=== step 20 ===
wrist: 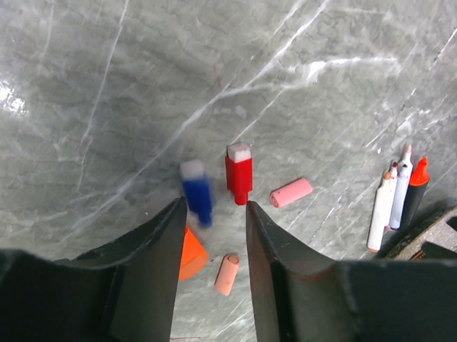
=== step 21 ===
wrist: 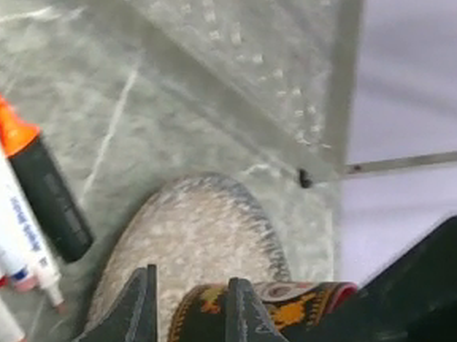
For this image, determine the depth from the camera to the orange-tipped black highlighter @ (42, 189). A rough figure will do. 32 centimeters
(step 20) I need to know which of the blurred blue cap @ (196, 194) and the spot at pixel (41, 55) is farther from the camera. the blurred blue cap @ (196, 194)
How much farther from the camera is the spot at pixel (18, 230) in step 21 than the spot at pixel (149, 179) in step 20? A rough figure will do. 16 centimeters
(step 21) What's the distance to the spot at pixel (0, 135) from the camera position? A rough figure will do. 31 centimeters
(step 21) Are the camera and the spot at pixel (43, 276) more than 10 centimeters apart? yes
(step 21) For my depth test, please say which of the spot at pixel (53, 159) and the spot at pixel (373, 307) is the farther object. the spot at pixel (53, 159)
